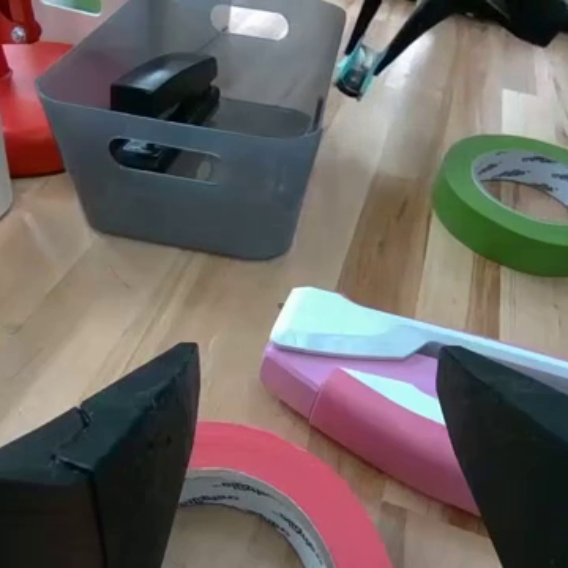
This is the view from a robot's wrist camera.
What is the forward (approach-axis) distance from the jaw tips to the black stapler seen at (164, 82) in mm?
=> 239mm
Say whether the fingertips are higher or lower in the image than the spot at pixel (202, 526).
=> higher
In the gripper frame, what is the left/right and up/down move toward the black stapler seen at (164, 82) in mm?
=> left: 78mm, then up: 67mm
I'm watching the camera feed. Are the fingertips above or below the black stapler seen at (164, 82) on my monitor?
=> below
